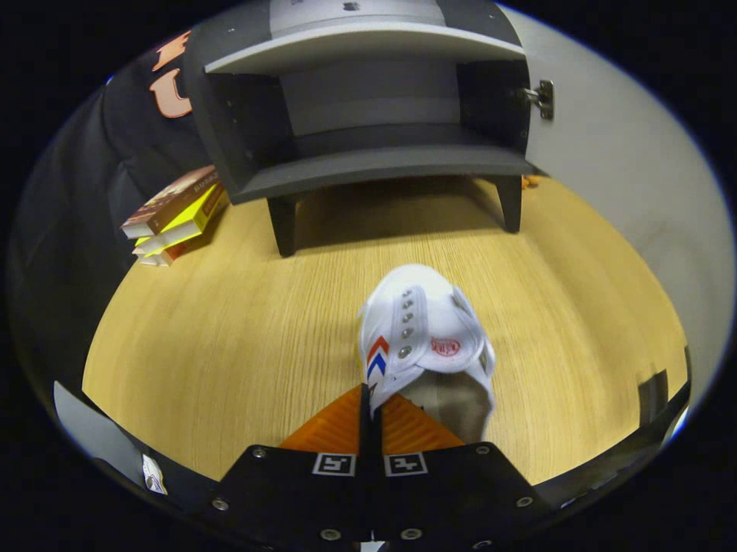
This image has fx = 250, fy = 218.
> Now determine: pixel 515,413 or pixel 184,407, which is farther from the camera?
Pixel 184,407
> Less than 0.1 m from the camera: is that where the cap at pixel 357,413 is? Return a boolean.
Not in this picture
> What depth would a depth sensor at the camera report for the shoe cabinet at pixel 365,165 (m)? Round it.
~0.23 m
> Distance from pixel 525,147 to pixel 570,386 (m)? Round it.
~0.30 m
